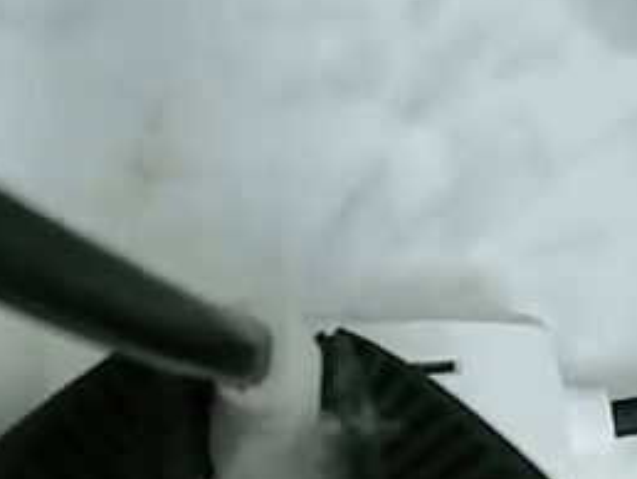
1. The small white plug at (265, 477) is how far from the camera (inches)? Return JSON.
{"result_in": 5}
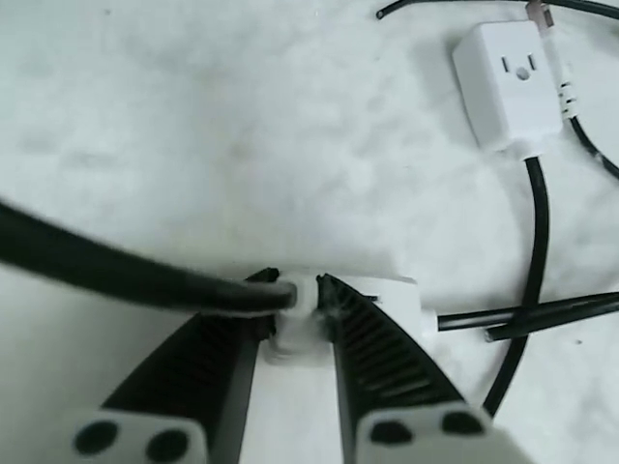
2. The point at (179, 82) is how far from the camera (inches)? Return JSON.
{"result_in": 6}
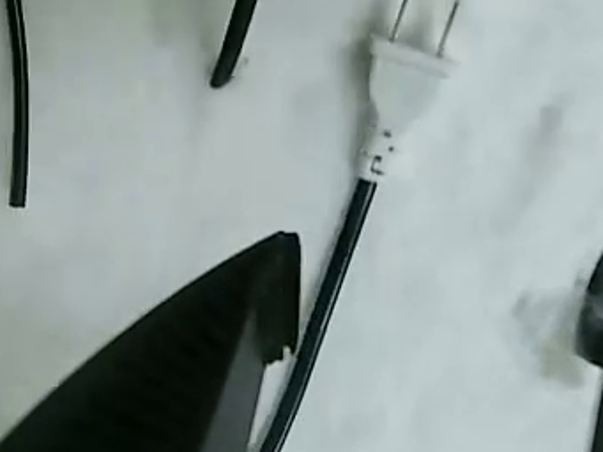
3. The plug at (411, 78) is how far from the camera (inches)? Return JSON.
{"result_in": 8}
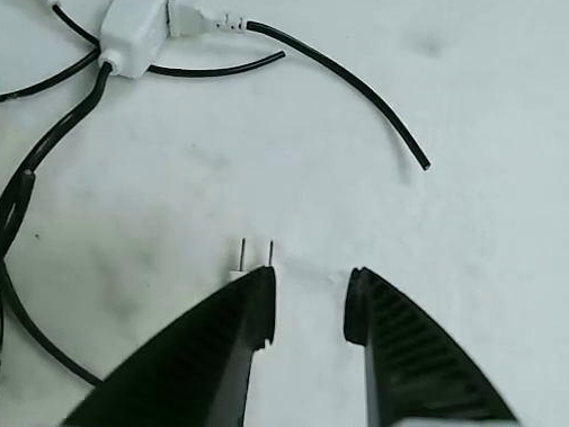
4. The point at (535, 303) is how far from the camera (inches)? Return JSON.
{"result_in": 10}
